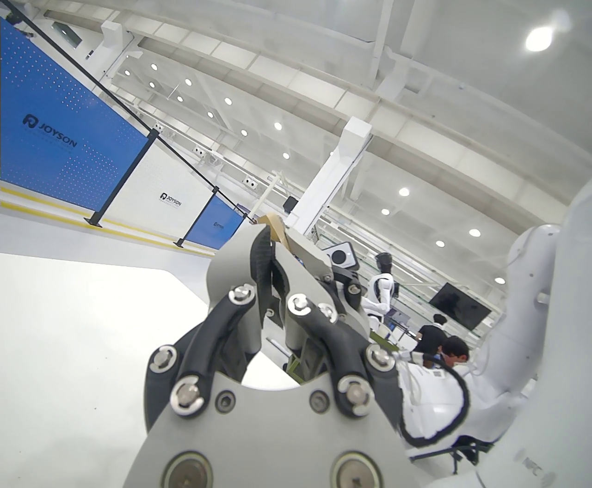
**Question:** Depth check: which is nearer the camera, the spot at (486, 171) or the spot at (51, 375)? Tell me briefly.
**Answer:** Going with the spot at (51, 375).

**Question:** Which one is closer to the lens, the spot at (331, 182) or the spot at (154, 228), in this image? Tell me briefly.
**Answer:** The spot at (154, 228), I think.

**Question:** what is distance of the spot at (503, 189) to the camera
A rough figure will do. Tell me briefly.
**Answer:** 424 centimeters from the camera.

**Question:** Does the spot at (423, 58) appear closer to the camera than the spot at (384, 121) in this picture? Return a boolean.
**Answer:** True

